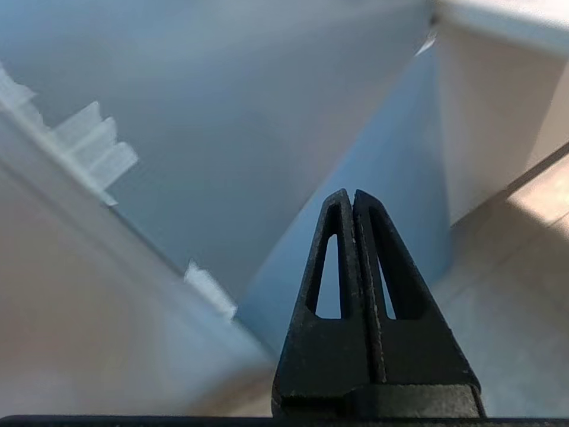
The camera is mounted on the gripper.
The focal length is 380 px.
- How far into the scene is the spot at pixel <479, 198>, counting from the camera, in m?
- 1.230m
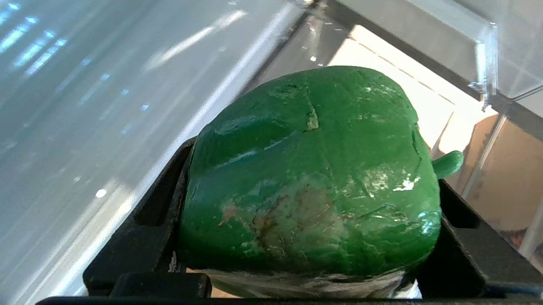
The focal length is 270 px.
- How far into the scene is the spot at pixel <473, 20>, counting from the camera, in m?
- 0.243m
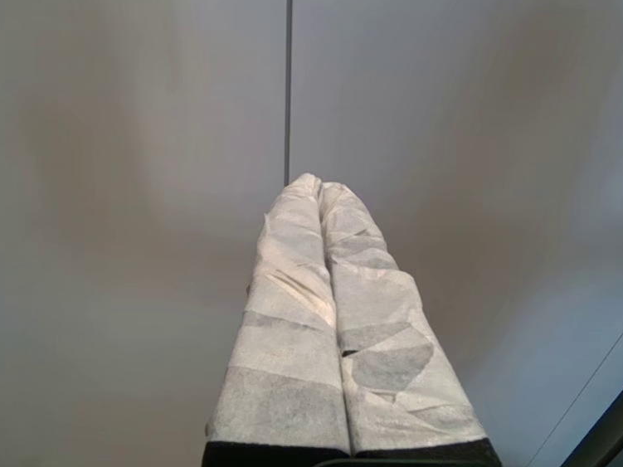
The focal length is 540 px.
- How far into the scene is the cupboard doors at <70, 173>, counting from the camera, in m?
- 0.517m
